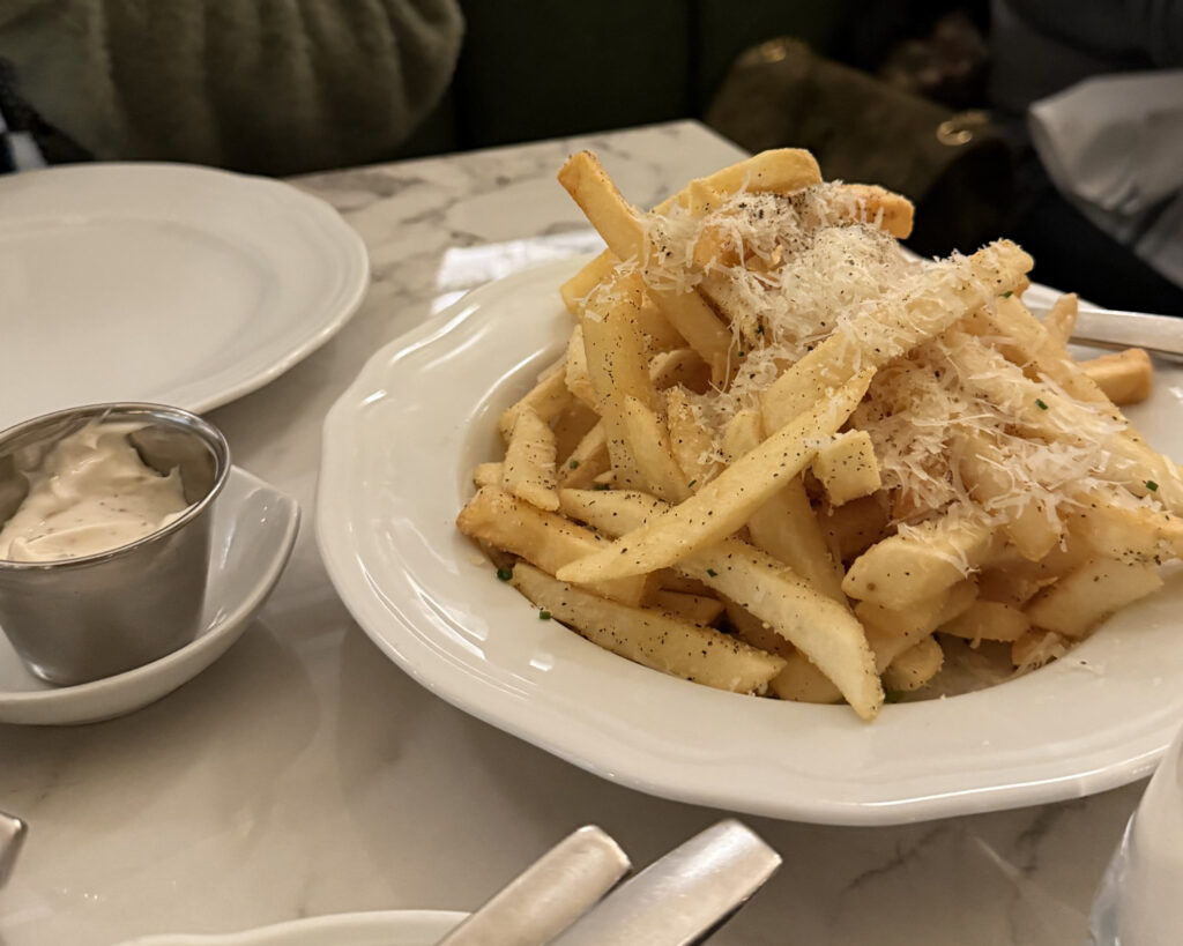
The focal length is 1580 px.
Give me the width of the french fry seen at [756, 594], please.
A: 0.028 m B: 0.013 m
B
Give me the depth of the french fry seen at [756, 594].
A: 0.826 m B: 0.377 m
B
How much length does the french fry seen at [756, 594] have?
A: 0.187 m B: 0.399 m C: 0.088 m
C
